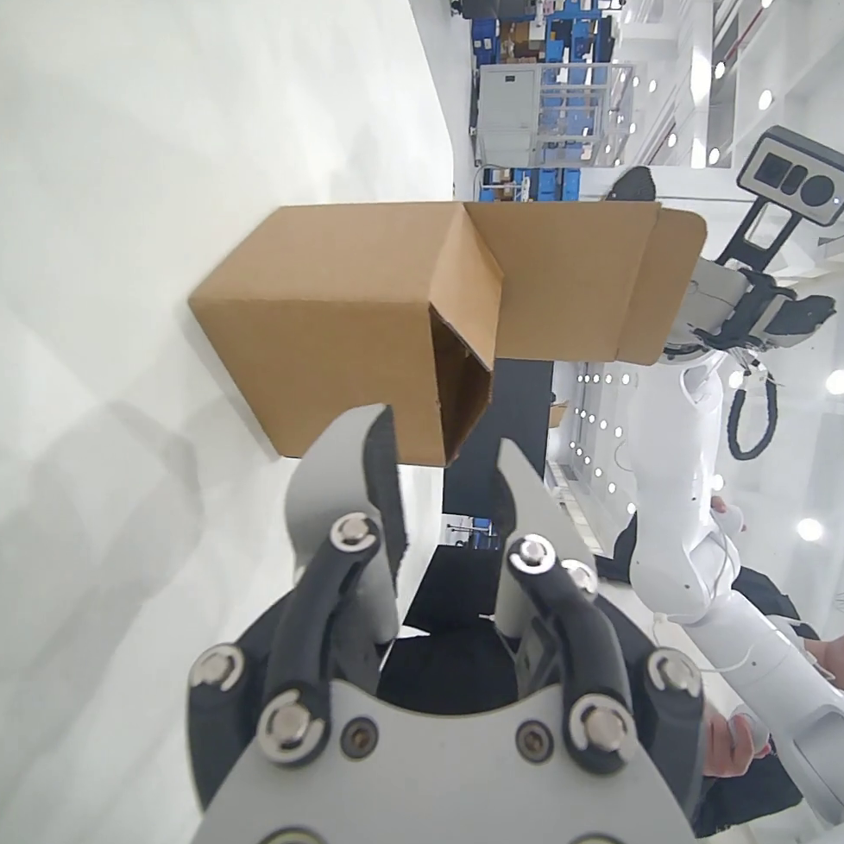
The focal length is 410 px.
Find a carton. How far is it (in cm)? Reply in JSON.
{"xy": [335, 308], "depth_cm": 12.6}
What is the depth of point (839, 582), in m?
4.01
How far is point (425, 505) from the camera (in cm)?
55.7
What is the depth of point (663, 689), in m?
0.07
